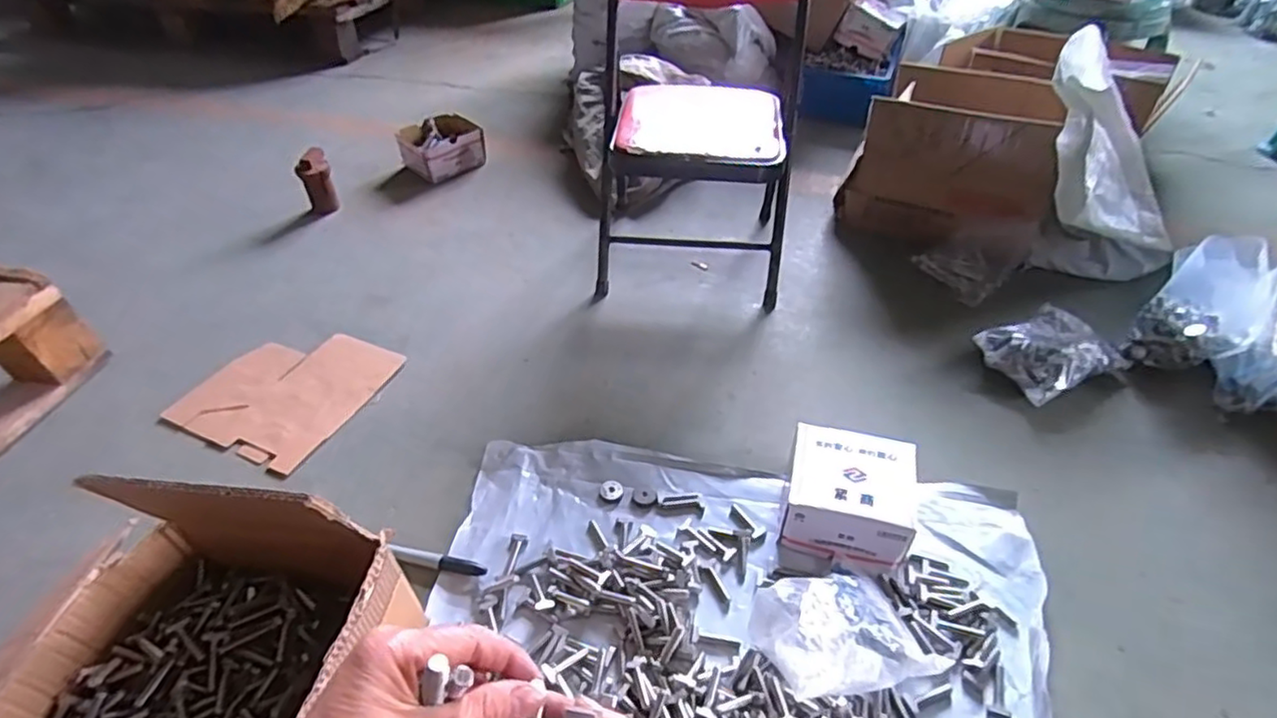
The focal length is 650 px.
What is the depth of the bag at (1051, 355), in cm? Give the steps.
Endpoints: (973, 337), (1131, 365)
Physical size: about 24.9 cm
Size in pixels = sqrt((1131 - 973)^2 + (365 - 337)^2) = 160 px
Distance = focal length * physical size / size in pixels = 650 * 24.9 / 160 = 101.2 cm
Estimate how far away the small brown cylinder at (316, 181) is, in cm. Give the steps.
Endpoints: (305, 151), (330, 214)
Physical size: about 14.5 cm
Size in pixels = sqrt((330 - 305)^2 + (214 - 151)^2) = 68 px
Distance = focal length * physical size / size in pixels = 650 * 14.5 / 68 = 138.6 cm
